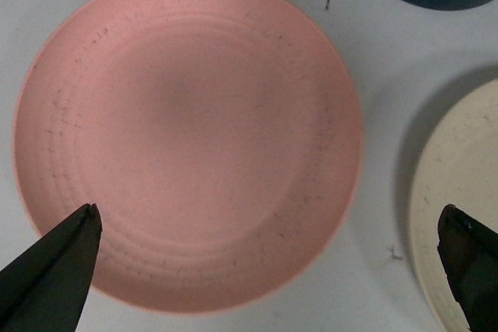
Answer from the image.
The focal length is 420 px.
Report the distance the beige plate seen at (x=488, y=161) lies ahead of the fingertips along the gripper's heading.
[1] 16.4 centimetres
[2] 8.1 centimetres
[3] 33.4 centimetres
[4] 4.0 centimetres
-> [1] 16.4 centimetres
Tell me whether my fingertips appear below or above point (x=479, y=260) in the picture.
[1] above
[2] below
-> [1] above
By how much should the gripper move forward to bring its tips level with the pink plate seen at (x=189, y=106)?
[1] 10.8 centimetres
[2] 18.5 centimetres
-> [2] 18.5 centimetres
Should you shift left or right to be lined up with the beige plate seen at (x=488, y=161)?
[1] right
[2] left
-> [1] right
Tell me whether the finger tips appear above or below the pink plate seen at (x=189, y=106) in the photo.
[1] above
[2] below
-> [2] below
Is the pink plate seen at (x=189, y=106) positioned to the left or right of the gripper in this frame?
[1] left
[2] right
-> [1] left
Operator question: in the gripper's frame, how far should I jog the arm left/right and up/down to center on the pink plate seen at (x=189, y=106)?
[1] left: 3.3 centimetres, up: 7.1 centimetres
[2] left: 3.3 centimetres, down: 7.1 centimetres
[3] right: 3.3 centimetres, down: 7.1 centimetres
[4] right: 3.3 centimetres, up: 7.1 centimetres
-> [2] left: 3.3 centimetres, down: 7.1 centimetres
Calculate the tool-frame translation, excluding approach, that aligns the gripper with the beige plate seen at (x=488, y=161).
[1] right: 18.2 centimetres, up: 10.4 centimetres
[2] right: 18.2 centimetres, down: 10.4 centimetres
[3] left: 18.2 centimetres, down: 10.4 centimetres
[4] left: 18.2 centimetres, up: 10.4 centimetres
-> [2] right: 18.2 centimetres, down: 10.4 centimetres
